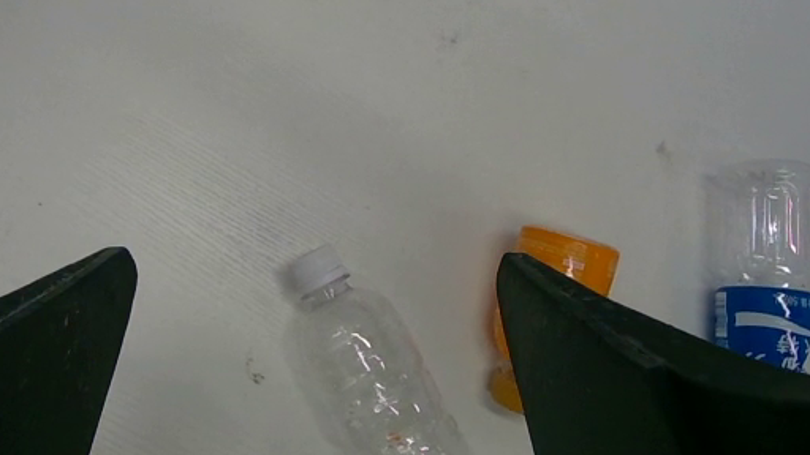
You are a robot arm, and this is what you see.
Query: I'd like the distance from the camera to the orange bottle at pixel (586,261). Report lengths in meters.
Result: Around 0.370 m.
Query: From the fingertips, how far forward (along the gripper axis) is the blue label at pixel (764,324), in meters?
Result: Around 0.115 m.
Query: Distance from the end of the fingers to the blue-labelled bottle at pixel (764,247), please. Report lengths in meters.
Result: Around 0.424 m.
Query: Which direction, left or right, aligns the end effector with the blue label at pixel (764,324)?
Result: Right.
Query: Say whether the orange bottle at pixel (586,261) is left of the gripper.
Result: Nope.
